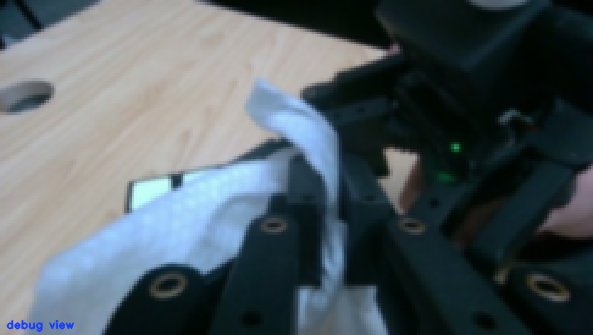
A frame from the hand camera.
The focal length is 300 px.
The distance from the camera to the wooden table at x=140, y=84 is 12.0 inches.
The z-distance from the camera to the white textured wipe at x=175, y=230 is 3.7 inches.
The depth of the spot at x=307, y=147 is 3.8 inches.
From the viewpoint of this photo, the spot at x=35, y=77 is 11.9 inches away.
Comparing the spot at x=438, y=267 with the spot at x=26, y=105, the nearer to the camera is the spot at x=438, y=267.
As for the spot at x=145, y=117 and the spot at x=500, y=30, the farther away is the spot at x=145, y=117.
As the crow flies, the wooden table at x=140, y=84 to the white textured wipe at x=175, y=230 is 10.4 inches.
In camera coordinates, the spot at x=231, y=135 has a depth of 10.5 inches.
